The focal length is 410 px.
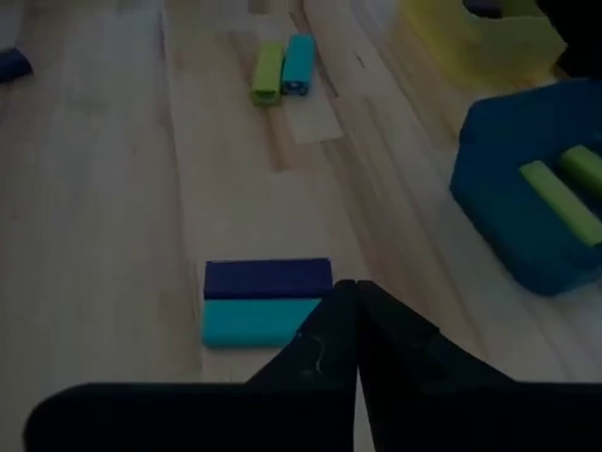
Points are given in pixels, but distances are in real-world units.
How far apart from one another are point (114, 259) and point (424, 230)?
208 millimetres

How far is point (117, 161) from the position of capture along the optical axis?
316mm

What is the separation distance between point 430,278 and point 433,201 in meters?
0.065

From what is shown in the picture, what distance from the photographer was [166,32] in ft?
1.391

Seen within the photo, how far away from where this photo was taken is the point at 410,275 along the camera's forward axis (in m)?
0.263

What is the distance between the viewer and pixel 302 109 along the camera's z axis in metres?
0.357

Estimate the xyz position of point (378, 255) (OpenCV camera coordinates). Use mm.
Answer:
(52, 20, 272)

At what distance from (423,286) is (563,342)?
3.49 inches

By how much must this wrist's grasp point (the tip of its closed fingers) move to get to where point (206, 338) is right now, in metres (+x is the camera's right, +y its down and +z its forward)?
(-0.067, 0.043, 0.118)

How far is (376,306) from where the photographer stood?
3.39 inches

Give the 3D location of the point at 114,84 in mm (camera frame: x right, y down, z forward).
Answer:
(-167, -126, 370)

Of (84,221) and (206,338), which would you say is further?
(84,221)

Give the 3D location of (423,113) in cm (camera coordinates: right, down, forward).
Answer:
(10.9, -10.0, 35.9)

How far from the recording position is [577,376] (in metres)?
0.227

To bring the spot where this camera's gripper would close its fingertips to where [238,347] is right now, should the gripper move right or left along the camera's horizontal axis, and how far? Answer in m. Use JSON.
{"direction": "left", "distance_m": 0.050}

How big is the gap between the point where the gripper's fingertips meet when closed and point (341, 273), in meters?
0.156

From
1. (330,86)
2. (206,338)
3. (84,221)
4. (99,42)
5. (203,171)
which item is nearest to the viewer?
(206,338)

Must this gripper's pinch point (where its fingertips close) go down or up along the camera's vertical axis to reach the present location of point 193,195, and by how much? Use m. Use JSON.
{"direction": "up", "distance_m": 0.041}

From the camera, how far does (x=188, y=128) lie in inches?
13.34

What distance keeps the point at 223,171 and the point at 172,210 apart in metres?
0.049

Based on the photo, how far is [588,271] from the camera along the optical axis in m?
0.234

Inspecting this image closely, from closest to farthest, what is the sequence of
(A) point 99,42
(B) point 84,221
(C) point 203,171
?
(B) point 84,221
(C) point 203,171
(A) point 99,42

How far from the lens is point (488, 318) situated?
9.74 inches

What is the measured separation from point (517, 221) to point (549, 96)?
0.325 feet

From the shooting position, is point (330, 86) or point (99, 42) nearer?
point (330, 86)

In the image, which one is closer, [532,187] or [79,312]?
[79,312]

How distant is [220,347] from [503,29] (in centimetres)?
33.4
